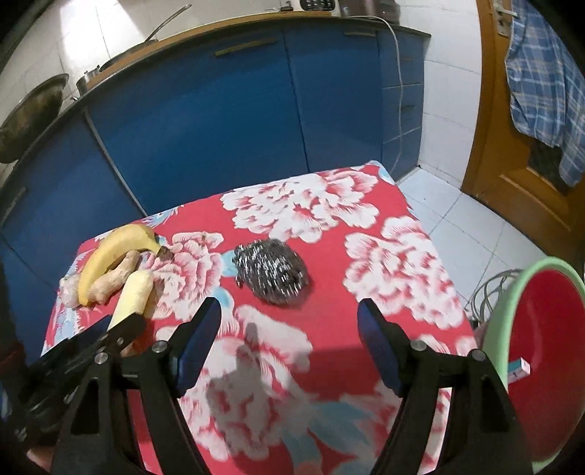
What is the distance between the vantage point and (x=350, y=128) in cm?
65.8

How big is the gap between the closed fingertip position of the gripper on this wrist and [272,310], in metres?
0.039

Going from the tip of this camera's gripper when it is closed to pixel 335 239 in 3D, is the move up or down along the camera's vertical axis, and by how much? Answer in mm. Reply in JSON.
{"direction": "up", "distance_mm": 38}

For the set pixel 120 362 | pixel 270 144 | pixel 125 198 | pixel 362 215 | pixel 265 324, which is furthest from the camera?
pixel 270 144

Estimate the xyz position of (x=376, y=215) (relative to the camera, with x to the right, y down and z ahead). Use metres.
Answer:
(0.082, -0.026, 0.204)

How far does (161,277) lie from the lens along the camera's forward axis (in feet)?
0.670

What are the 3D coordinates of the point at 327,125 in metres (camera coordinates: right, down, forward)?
(0.110, -0.349, 0.603)

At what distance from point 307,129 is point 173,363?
2.069 feet

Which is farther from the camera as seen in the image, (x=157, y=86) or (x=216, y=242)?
(x=157, y=86)

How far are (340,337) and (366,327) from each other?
0.044 m

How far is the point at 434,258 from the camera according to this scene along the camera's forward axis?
6.32 inches

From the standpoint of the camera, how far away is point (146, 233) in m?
0.228

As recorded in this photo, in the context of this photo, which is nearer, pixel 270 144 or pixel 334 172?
pixel 334 172

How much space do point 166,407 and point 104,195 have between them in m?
0.507

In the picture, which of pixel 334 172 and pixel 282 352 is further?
pixel 334 172

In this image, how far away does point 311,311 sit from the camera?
15.6 cm

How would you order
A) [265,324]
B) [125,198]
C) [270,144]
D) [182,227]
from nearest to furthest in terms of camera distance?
1. [265,324]
2. [182,227]
3. [125,198]
4. [270,144]

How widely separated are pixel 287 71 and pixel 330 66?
0.146 meters

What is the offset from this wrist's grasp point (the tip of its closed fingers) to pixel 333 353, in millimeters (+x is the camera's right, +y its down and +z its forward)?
(27, 37, 3)

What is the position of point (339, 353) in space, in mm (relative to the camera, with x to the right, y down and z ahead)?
(32, 73, 132)

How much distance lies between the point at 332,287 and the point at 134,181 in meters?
0.464

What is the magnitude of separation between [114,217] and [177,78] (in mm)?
333

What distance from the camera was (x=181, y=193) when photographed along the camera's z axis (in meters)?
0.478

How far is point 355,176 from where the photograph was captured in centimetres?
24.9

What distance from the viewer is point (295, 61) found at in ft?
1.393

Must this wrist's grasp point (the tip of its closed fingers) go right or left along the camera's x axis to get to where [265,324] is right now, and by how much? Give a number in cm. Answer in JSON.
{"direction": "left", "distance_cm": 2.0}

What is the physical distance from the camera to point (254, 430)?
104mm
